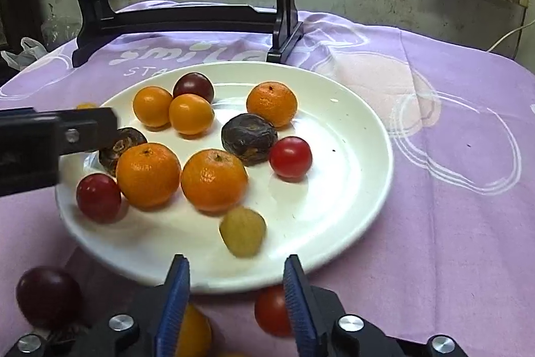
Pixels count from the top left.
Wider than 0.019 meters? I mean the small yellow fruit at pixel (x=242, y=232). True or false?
true
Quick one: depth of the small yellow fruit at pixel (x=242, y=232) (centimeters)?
17.9 centimeters
